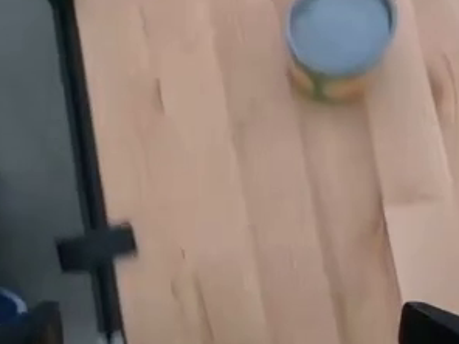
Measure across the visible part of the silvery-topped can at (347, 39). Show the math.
Real size ~ 6.0 cm
Endpoints: (292, 7), (379, 58)
Apparent size = sqrt((379 - 292)**2 + (58 - 7)**2) = 101 px
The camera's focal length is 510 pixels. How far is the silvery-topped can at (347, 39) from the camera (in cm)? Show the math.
Depth = focal length * real size / apparent size = 510 * 6.0 / 101 = 30.3 cm
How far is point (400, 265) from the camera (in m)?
0.338
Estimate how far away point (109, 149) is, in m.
0.384
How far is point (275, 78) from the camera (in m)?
0.362
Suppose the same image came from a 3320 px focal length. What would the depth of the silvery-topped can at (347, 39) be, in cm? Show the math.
Depth = focal length * real size / apparent size = 3320 * 6.0 / 101 = 197.2 cm
